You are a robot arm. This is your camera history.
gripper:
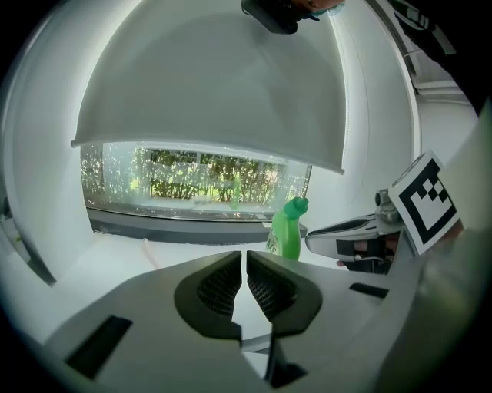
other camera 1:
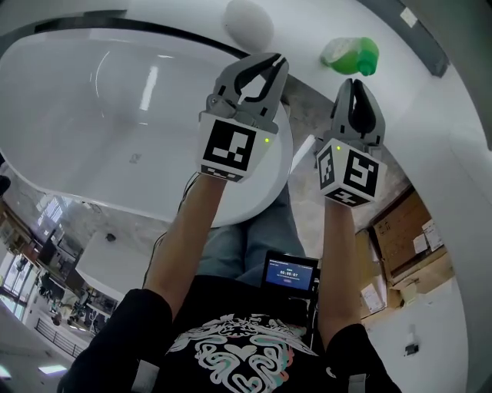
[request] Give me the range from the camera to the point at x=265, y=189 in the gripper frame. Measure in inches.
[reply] 20.3 inches
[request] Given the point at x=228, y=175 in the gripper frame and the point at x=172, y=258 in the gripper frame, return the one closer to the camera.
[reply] the point at x=172, y=258 in the gripper frame
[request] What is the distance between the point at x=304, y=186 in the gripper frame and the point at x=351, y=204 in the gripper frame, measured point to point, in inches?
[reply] 9.1 inches
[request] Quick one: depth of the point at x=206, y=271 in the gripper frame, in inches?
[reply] 2.6 inches
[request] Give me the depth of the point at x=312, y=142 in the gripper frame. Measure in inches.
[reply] 10.0 inches
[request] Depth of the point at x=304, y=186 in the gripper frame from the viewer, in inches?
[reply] 20.4 inches
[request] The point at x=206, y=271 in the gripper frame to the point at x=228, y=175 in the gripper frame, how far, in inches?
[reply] 16.4 inches
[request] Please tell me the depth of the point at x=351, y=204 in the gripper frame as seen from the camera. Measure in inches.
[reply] 12.3 inches
